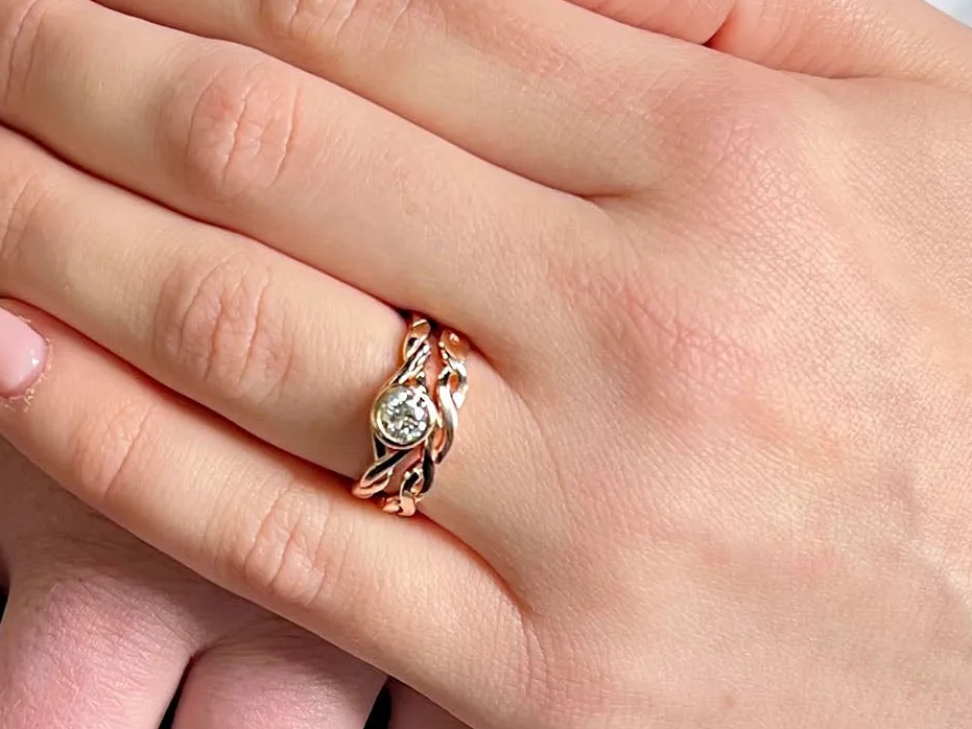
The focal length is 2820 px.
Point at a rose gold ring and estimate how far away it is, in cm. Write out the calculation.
Position in the image: (416, 419)
Edges: (387, 513), (439, 330)
Apparent span = √((439 - 387)² + (513 - 330)²) = 190 px
Actual span ≈ 2.0 cm
Depth = focal length · actual span / apparent span = 2820 · 2.0 / 190 = 29.7 cm
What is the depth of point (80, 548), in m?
0.32
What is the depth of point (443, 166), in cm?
29.7
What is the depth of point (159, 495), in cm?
30.0
